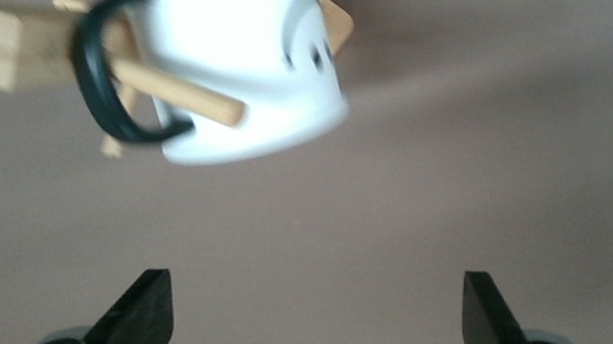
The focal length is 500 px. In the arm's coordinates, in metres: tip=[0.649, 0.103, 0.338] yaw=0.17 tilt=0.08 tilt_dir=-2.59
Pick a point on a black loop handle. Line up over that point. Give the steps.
Black loop handle: pixel (92, 70)
Where the gripper would land: (363, 133)
Gap right in the picture ≈ -0.086 m
Gap up in the picture ≈ 0.077 m
Picture right, in the arm's axes = (cos(yaw), sin(yaw)) = (cos(0.17), sin(0.17)) = (0.986, 0.169)
Picture up, in the arm's axes = (-sin(yaw), cos(yaw)) = (-0.169, 0.986)
Move = gap right · picture right + gap up · picture up = -0.086 · (0.986, 0.169) + 0.077 · (-0.169, 0.986) = (-0.098, 0.061) m
New position = tip + move = (0.649, 0.103) + (-0.098, 0.061) = (0.551, 0.164) m
Distance to move = √((-0.098)² + 0.061²) = 0.115 m
Lined up already (within 0.02 m)? 0.115 ≥ 0.02, so no
